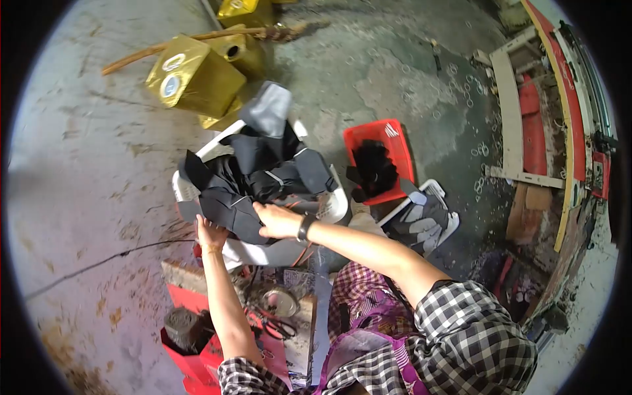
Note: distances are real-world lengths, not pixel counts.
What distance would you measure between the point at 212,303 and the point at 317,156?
1.321 feet

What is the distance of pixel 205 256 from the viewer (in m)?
0.406

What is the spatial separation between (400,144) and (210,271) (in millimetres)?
951

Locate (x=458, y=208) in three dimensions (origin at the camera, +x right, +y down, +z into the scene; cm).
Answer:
(90.0, 7.6, 105.6)

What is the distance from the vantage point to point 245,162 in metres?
0.504

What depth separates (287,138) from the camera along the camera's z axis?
475mm

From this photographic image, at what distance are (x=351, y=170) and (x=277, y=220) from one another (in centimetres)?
66.9

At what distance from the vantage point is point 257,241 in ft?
1.541

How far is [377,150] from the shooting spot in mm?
1028

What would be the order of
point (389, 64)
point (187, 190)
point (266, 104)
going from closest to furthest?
point (266, 104) < point (187, 190) < point (389, 64)

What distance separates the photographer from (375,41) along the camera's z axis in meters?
0.890

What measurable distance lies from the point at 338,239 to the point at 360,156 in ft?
2.486

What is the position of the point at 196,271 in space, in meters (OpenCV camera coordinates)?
(-0.342, 0.212, 0.476)

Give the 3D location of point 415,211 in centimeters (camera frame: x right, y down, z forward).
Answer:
(54.3, 8.0, 101.3)

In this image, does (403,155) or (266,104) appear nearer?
(266,104)

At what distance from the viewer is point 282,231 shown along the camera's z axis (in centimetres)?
37.5

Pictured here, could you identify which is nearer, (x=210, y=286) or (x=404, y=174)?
(x=210, y=286)

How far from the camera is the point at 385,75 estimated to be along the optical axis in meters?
0.946

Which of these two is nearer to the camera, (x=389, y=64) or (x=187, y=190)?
(x=187, y=190)

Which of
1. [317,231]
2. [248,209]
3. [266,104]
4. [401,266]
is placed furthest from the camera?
[248,209]

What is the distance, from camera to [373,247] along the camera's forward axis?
31.3cm

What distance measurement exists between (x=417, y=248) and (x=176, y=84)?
130.4 cm

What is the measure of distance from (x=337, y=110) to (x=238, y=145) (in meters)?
0.696
